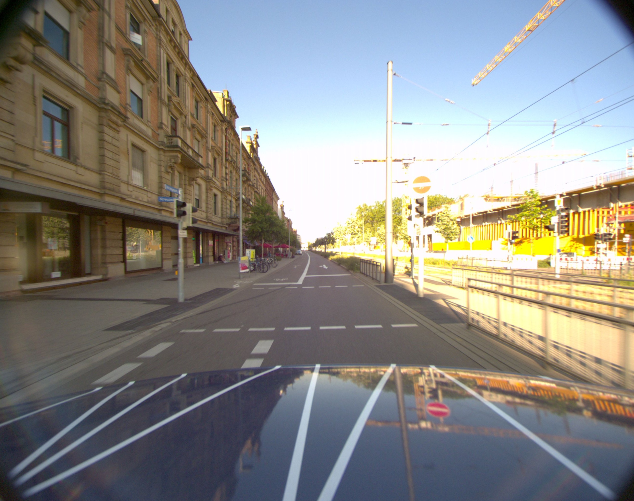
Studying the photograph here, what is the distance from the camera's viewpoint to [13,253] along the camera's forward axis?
7.21m

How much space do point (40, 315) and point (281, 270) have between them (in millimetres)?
14365

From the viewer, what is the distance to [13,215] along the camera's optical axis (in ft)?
22.1

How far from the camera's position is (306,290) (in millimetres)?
9479

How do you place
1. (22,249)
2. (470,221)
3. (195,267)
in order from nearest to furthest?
(22,249) < (195,267) < (470,221)

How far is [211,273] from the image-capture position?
1527cm

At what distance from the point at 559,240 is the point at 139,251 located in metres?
36.7

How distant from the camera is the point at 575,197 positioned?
2449 centimetres

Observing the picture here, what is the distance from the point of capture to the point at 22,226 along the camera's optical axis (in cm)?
943

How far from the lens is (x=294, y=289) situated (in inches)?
383

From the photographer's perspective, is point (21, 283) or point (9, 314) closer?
point (9, 314)

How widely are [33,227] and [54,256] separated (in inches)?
58.3

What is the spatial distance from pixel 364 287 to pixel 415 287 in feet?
6.95

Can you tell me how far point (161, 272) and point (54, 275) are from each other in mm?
5757

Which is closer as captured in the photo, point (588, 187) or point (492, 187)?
point (588, 187)

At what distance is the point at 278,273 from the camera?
1668 cm

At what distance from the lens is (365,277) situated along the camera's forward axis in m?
11.4

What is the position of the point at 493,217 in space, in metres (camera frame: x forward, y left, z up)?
(35.54, -28.01, 5.71)

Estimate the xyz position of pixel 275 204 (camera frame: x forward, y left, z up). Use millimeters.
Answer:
(68305, 13149, 14840)

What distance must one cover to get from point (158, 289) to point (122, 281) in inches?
128

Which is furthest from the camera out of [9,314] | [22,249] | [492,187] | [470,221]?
[470,221]

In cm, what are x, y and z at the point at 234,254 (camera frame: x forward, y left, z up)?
(2919, 1102, -13)
